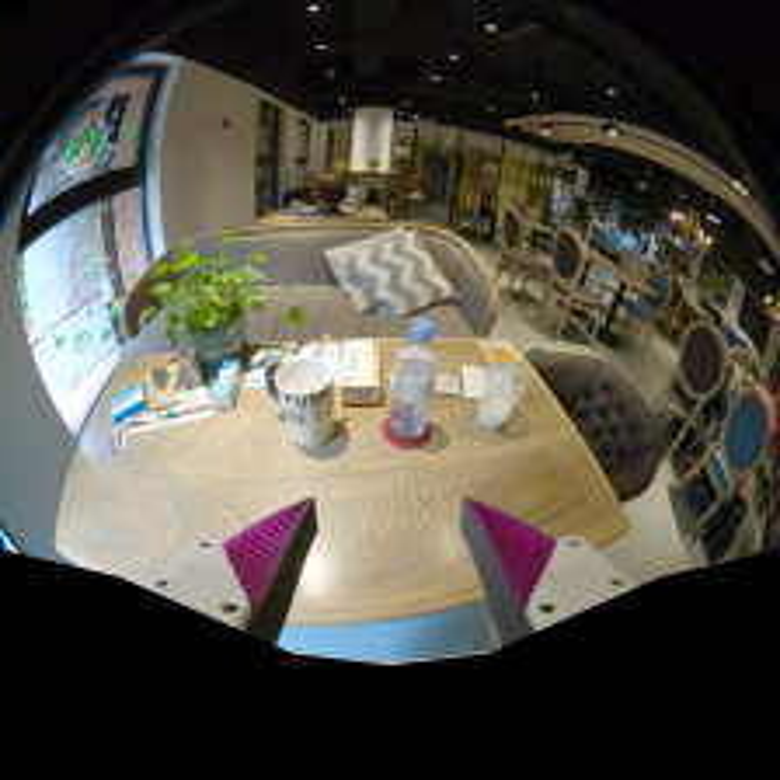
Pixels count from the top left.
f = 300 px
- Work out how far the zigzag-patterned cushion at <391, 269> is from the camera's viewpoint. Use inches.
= 51.3
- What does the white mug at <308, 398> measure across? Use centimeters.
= 7.9
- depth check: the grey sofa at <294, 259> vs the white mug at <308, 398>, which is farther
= grey sofa
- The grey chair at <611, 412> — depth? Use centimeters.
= 82.2
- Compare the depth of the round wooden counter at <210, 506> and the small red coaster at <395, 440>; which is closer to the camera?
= round wooden counter
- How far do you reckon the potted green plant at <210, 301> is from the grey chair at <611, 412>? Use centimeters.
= 116.7
